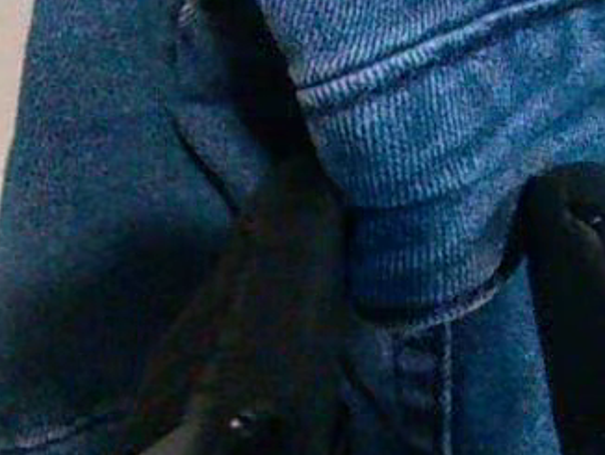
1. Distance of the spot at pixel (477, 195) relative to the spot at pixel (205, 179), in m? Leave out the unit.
0.038
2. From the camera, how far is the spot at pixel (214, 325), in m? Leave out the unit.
0.069
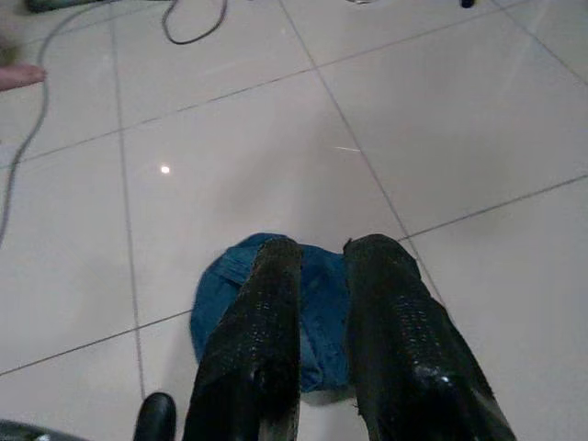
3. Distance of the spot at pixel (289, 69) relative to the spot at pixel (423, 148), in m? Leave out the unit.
0.458
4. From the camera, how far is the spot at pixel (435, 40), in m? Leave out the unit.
1.061
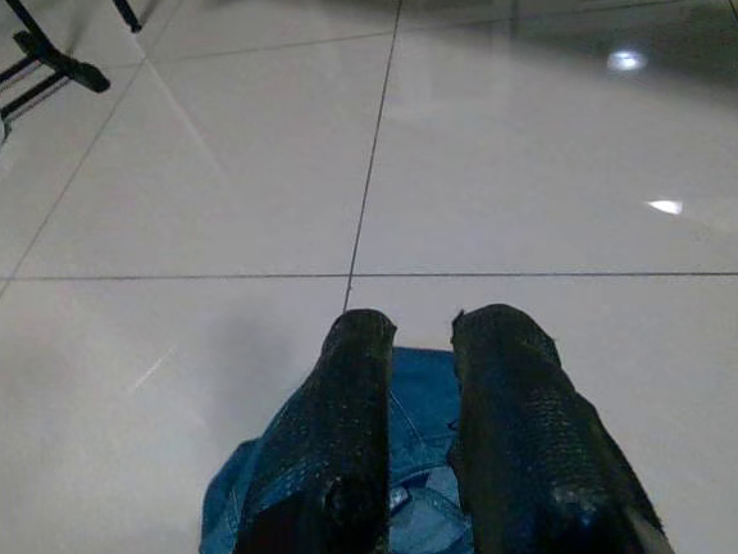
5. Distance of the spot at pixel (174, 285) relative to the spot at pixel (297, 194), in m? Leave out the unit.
0.227
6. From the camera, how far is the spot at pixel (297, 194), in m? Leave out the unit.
0.811
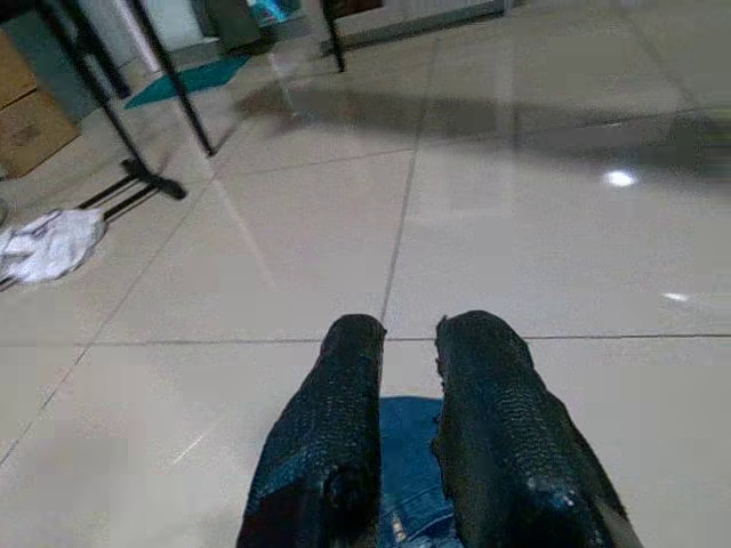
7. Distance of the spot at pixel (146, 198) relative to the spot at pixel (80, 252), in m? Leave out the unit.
0.235
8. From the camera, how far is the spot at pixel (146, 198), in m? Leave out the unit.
1.262
